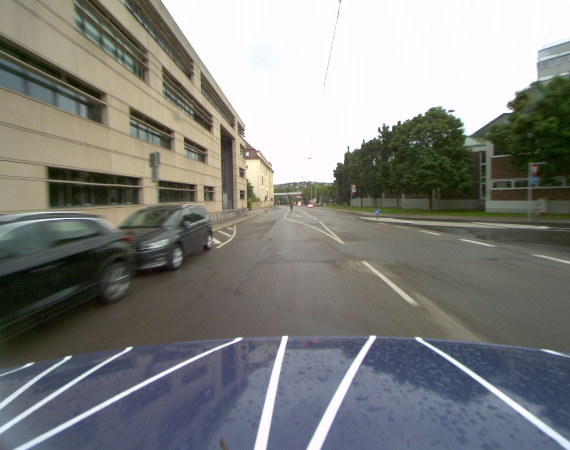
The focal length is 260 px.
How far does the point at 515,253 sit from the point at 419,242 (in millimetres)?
3354

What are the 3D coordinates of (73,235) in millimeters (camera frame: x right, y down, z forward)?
(-3133, 155, 3893)

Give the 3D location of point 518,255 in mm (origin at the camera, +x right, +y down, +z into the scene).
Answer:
(8109, 1042, 9043)

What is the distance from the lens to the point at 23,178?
30.5ft

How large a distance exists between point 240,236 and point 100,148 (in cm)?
829

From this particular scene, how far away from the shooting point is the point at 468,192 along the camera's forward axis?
27.2 metres

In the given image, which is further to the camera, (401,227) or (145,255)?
(401,227)

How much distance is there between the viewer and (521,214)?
2491cm

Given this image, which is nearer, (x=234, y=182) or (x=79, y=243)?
(x=79, y=243)

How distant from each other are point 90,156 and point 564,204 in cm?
3566

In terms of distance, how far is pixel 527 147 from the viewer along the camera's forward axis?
1889cm

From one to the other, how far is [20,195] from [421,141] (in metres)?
32.1

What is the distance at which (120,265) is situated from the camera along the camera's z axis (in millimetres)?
4488

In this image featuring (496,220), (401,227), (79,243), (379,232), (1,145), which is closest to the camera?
(79,243)

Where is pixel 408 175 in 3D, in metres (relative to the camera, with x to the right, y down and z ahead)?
(14.12, -5.70, 29.22)

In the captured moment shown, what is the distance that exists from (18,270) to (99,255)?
94 cm

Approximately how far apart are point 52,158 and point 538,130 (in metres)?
28.0

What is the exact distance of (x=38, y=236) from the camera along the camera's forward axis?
3312 millimetres

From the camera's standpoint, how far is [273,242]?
1131 cm

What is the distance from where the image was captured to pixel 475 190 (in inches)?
1108

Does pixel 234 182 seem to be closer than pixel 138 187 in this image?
No

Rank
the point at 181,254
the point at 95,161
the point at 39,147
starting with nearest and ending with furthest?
the point at 181,254 → the point at 39,147 → the point at 95,161

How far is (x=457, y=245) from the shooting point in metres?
11.3
